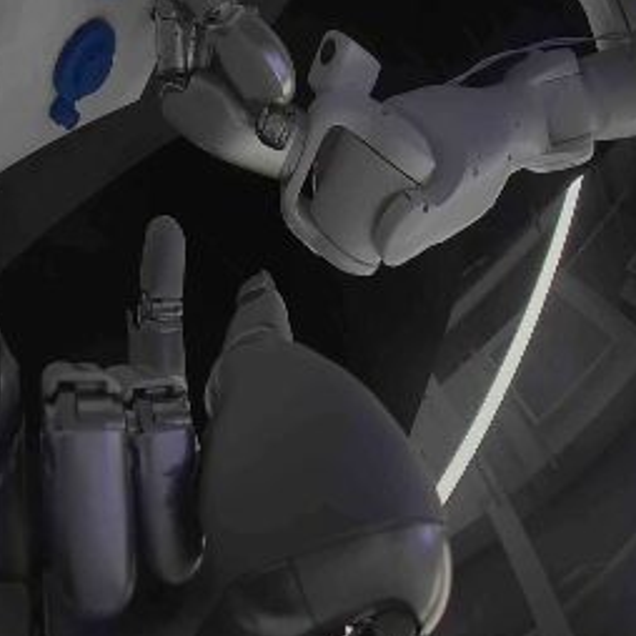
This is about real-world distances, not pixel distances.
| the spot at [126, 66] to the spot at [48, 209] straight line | 17.2 centimeters |
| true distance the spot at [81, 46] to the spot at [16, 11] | 8.3 centimeters |
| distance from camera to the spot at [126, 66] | 27.2 centimeters |
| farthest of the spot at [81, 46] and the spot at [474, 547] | the spot at [474, 547] |
